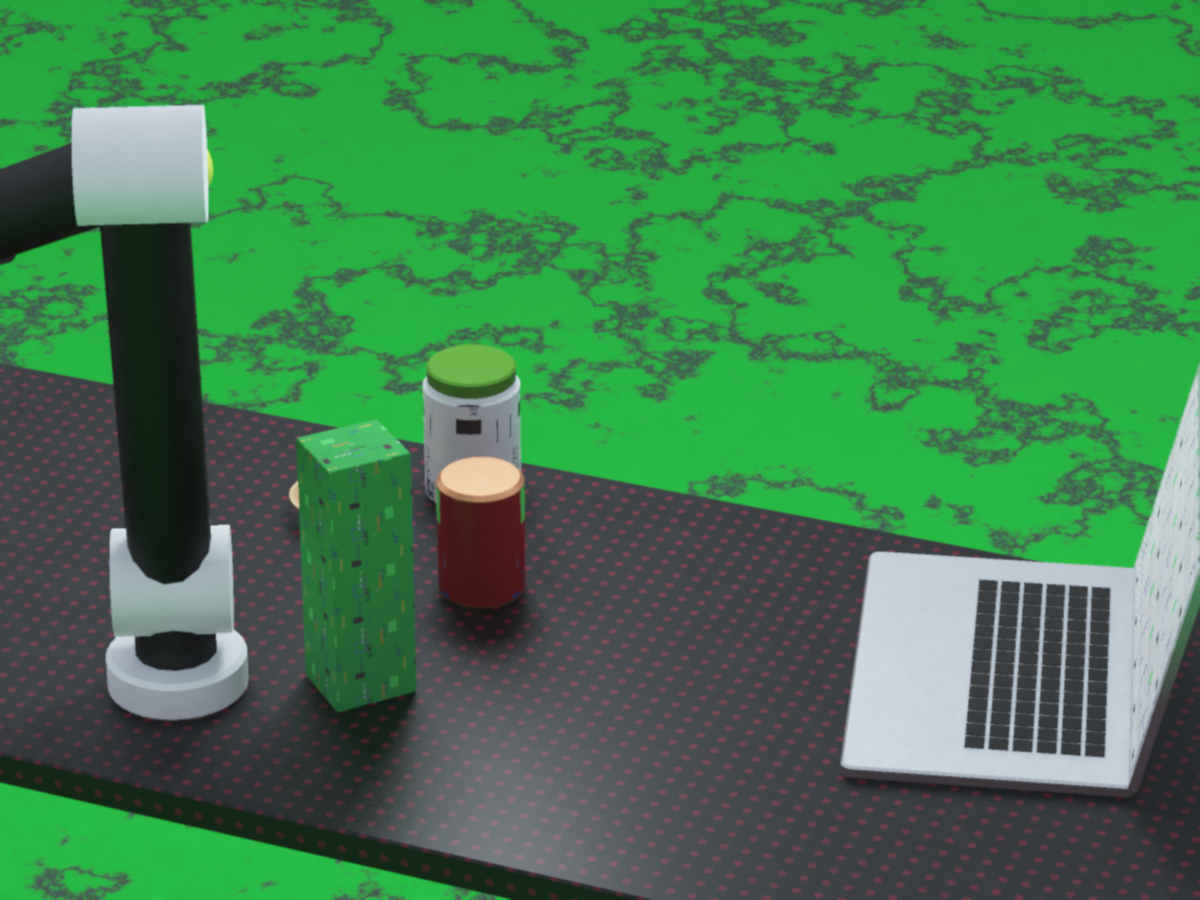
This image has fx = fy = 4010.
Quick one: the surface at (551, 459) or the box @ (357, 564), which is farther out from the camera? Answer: the surface at (551, 459)
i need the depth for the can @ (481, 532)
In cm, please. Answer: 334 cm
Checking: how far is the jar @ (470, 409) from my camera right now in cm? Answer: 347 cm
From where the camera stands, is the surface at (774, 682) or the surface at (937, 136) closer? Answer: the surface at (774, 682)
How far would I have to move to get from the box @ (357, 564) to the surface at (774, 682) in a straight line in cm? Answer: 36 cm
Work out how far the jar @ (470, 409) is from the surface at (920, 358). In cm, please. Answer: 189 cm
